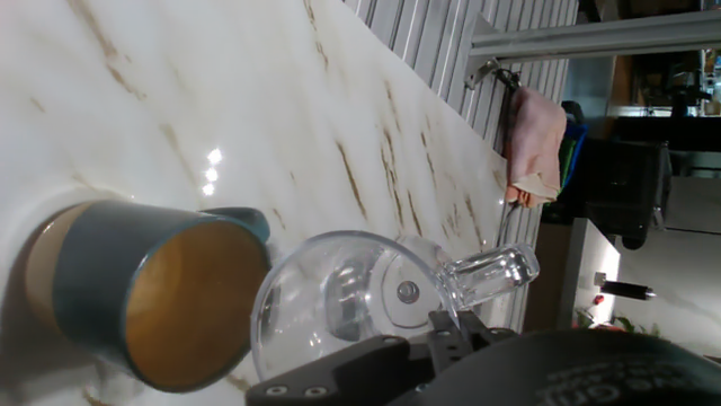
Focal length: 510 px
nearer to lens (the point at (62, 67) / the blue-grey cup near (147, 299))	The point at (62, 67).
